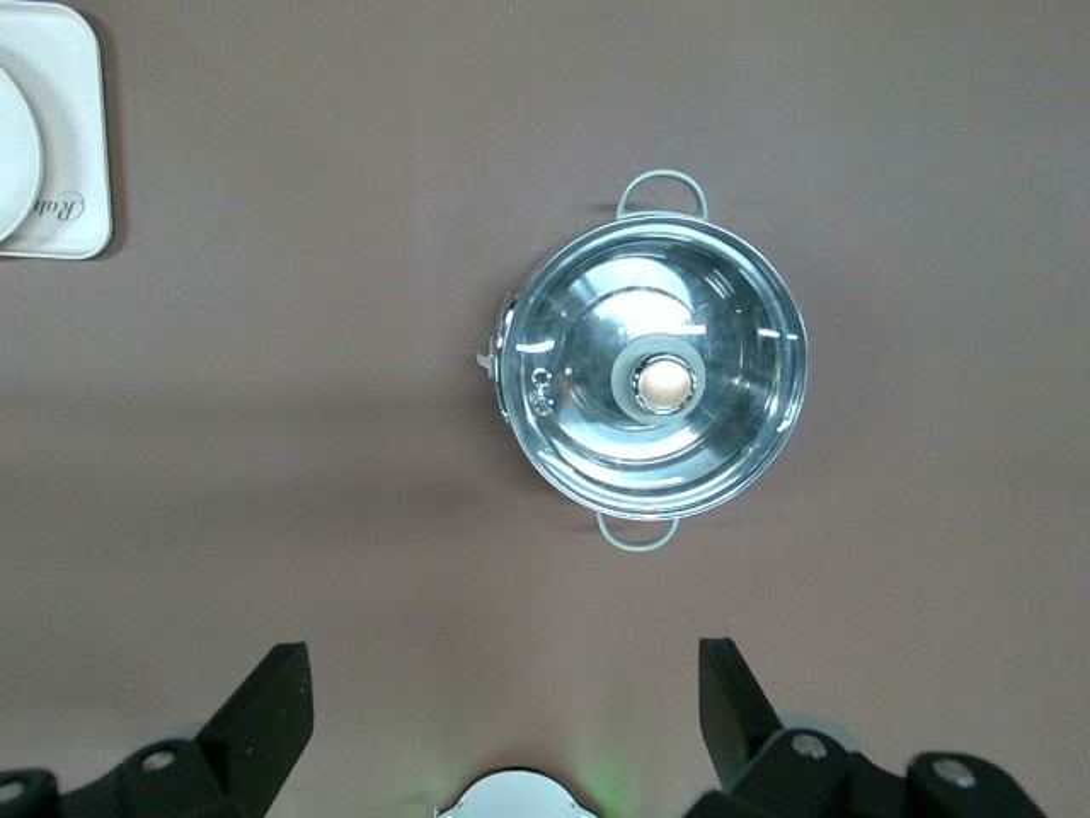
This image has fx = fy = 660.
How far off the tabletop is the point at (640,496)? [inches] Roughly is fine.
5 inches

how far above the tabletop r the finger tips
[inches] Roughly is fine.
19 inches

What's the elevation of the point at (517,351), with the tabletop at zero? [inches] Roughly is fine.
5 inches

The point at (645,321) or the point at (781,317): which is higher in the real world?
the point at (781,317)

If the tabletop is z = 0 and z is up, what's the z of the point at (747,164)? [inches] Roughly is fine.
0 inches

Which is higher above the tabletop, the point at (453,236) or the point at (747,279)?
the point at (747,279)

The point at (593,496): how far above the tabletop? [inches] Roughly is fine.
5 inches

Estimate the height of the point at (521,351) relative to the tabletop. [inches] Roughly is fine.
5 inches

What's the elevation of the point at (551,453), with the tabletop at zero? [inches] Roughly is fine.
5 inches

